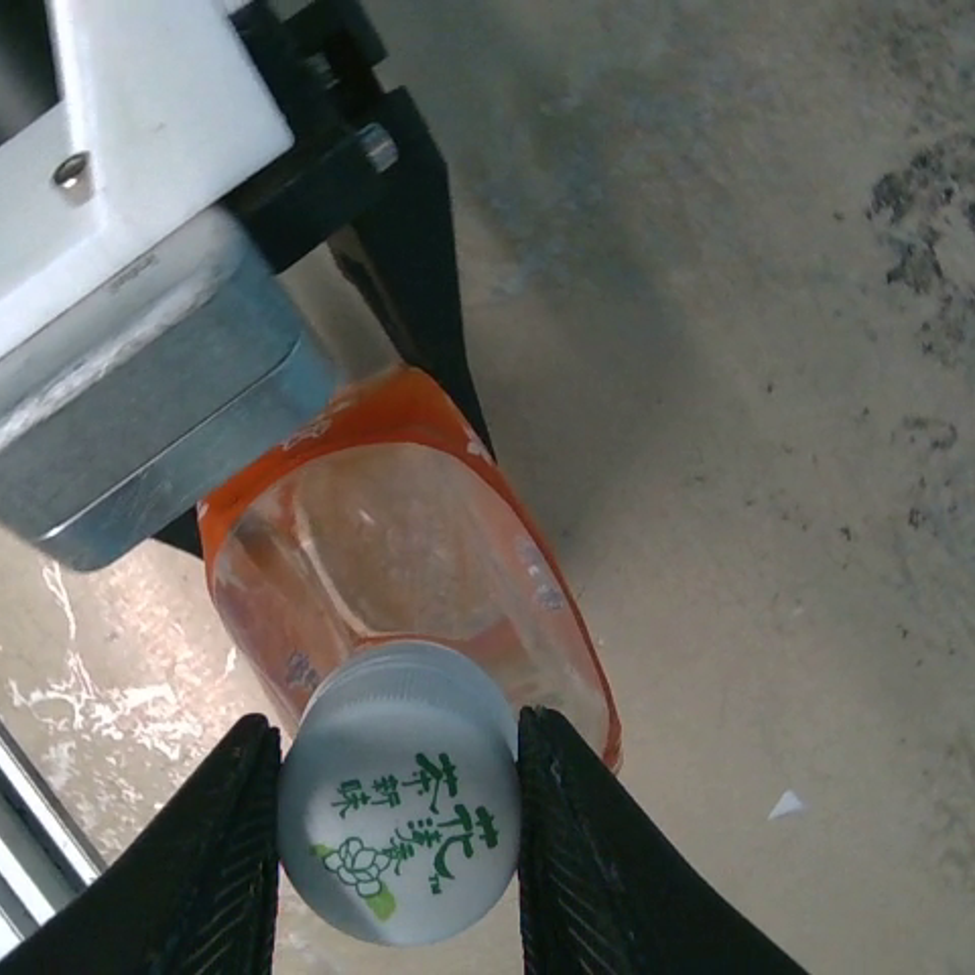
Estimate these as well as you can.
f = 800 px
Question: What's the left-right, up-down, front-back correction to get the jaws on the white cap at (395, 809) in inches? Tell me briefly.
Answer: 0.0 inches to the left, 0.1 inches down and 0.2 inches back in the hand's frame.

